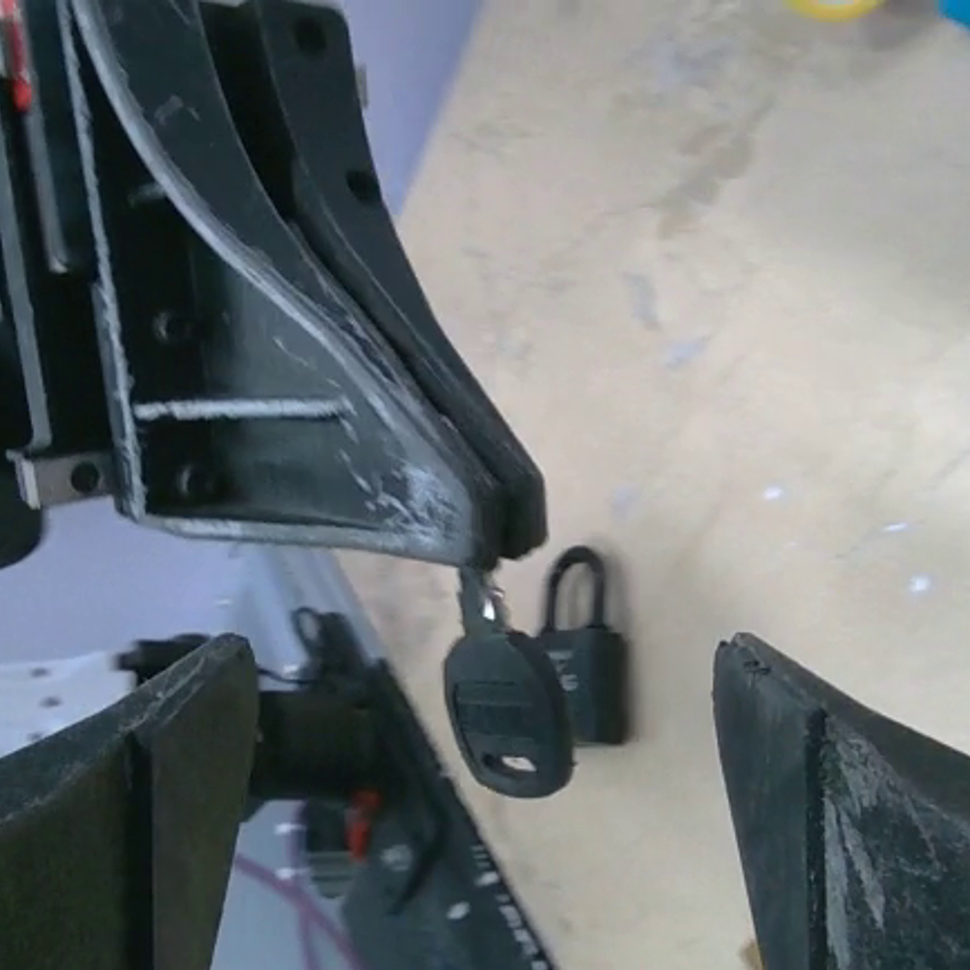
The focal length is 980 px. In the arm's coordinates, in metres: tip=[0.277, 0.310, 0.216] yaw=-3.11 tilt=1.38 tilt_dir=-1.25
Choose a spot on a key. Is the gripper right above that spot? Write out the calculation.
Key: at (515, 736)
Going straight down, the gripper lands at: (525, 657)
Error right in the picture: about -0.007 m
Error up in the picture: about -0.011 m
Picture right, in the arm's axes = (cos(yaw), sin(yaw)) = (cos(-3.11), sin(-3.11)) = (-1.000, -0.032)
Picture up, in the arm's axes = (-sin(yaw), cos(yaw)) = (0.032, -1.000)
Move = error right * picture right + error up * picture up = -0.007 * (-1.000, -0.032) + (-0.011) * (0.032, -1.000) = (0.007, 0.011) m
New position = tip + move = (0.277, 0.310) + (0.007, 0.011) = (0.284, 0.321) m
Distance to move = sqrt(0.007^2 + 0.011^2) = 0.013 m
Lined up (within 0.02 m)? 0.013 < 0.02, so yes
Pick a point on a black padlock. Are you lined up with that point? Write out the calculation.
Black padlock: at (586, 649)
Going straight down, the gripper lands at: (525, 657)
Error right in the picture: about -0.186 m, ignoring height (the point only appears right of the landing spot because of the viewpoint)
Error up in the picture: about 0.061 m
Picture right, in the arm's axes = (cos(yaw), sin(yaw)) = (cos(-3.11), sin(-3.11)) = (-1.000, -0.032)
Picture up, in the arm's axes = (-sin(yaw), cos(yaw)) = (0.032, -1.000)
Move = error right * picture right + error up * picture up = -0.186 * (-1.000, -0.032) + 0.061 * (0.032, -1.000) = (0.188, -0.055) m
New position = tip + move = (0.277, 0.310) + (0.188, -0.055) = (0.465, 0.255) m
Distance to move = sqrt(0.188^2 + (-0.055)^2) = 0.196 m
Lined up (within 0.02 m)? 0.196 >= 0.02, so no
